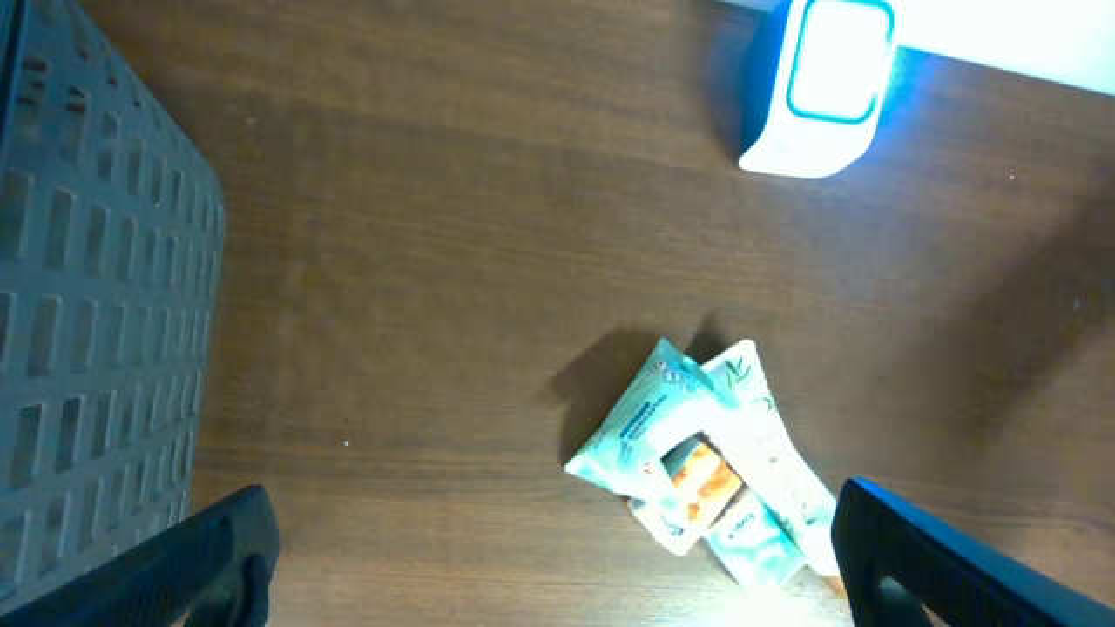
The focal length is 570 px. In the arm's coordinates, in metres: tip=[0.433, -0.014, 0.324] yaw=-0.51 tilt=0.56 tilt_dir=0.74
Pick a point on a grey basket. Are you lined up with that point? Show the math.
Grey basket: at (110, 190)
Spot straight below the gripper: (472, 392)
Gap right in the image: about -0.151 m
Gap up in the image: about 0.091 m
Image right, in the arm's axes = (cos(yaw), sin(yaw)) = (cos(-0.51), sin(-0.51)) = (0.873, -0.488)
Image up, in the arm's axes = (-sin(yaw), cos(yaw)) = (0.488, 0.873)
Move = gap right * image right + gap up * image up = -0.151 * (0.873, -0.488) + 0.091 * (0.488, 0.873) = (-0.087, 0.153) m
Goal = tip + move = (0.433, -0.014) + (-0.087, 0.153) = (0.346, 0.139) m
Length of the move = sqrt((-0.087)^2 + 0.153^2) = 0.176 m
Lined up (within 0.02 m)? 0.176 >= 0.02, so no
